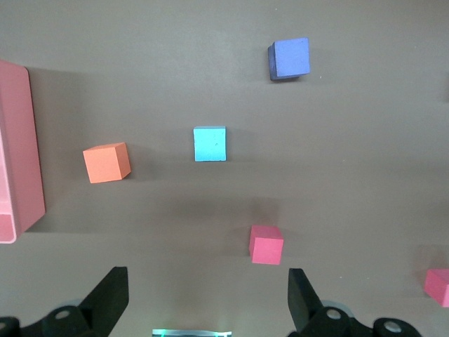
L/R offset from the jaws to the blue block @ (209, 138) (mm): left by 22
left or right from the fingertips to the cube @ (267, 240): right
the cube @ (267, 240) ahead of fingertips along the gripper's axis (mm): 376
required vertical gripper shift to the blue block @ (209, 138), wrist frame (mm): up by 92
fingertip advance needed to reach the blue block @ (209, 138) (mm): 338
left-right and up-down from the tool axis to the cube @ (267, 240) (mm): right by 92 / down by 110
